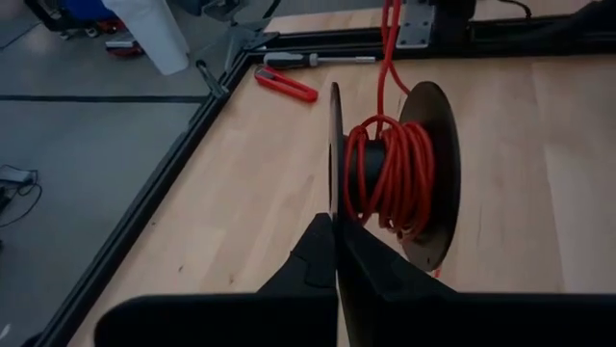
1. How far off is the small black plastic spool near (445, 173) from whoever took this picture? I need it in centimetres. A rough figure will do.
~10 cm
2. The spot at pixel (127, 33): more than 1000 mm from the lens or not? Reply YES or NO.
YES
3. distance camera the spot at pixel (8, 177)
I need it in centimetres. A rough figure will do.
~195 cm
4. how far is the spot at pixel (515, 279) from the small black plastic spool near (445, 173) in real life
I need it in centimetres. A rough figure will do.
~24 cm
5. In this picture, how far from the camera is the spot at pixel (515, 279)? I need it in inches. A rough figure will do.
~11 in
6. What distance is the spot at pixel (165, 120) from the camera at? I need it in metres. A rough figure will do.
~2.01 m
